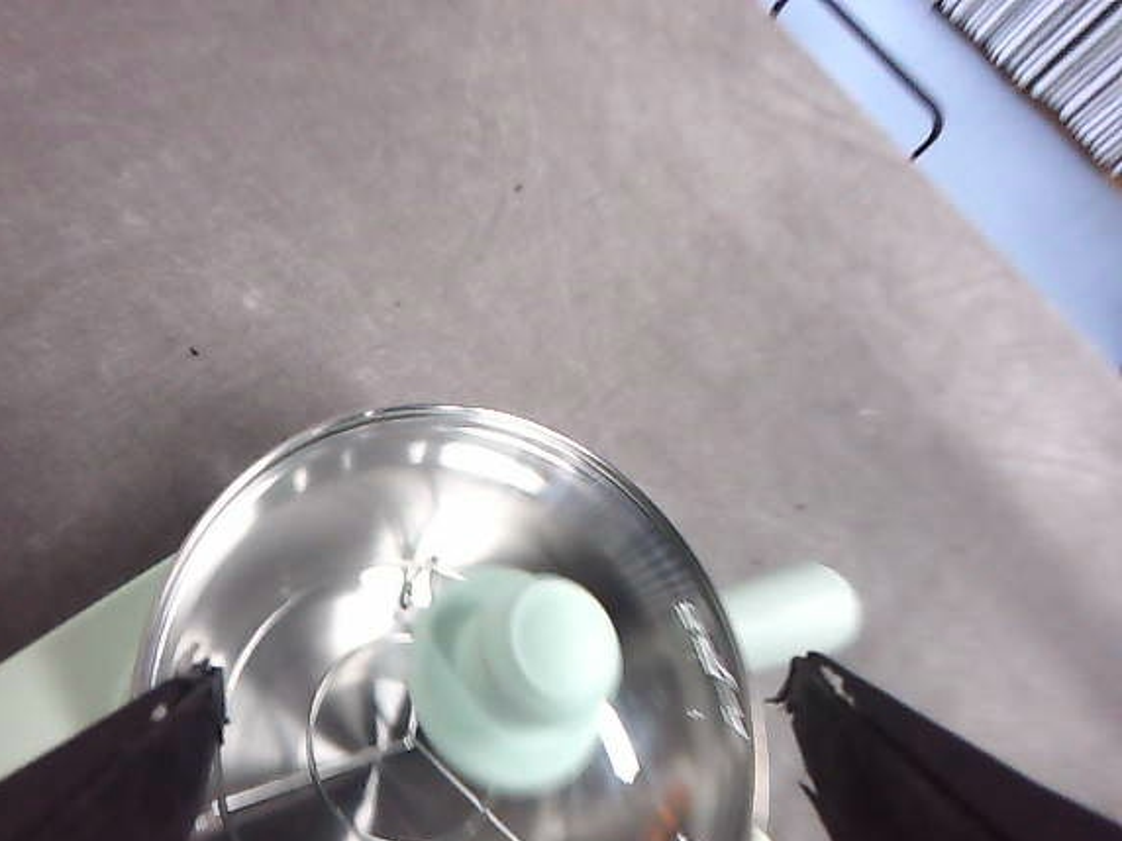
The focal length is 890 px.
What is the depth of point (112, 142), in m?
0.418
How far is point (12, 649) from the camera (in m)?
0.308
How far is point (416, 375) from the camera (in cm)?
43.0
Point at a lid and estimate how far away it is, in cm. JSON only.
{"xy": [401, 538], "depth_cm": 24.4}
